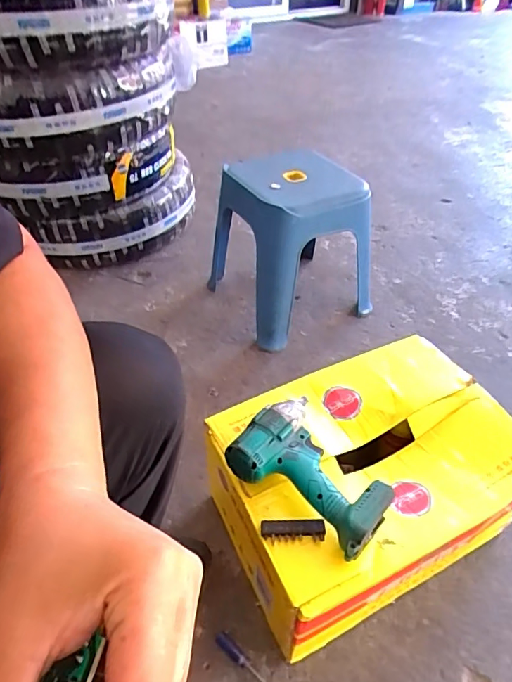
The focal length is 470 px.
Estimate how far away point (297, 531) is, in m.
0.538
